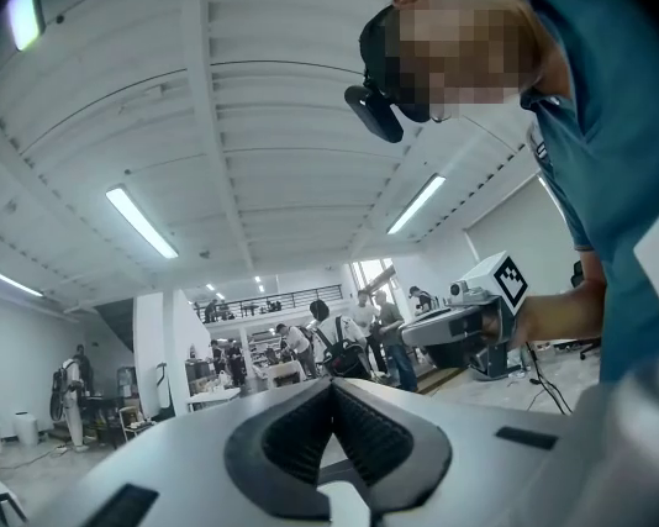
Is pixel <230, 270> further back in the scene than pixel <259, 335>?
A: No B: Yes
A
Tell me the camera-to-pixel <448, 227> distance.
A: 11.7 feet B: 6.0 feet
A
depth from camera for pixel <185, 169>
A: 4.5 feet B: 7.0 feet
A
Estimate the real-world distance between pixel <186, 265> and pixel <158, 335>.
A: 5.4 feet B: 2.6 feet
A
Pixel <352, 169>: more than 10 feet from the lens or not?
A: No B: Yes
A
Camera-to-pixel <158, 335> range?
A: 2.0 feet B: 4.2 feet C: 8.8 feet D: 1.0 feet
C
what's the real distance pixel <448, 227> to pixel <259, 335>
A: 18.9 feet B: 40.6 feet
A
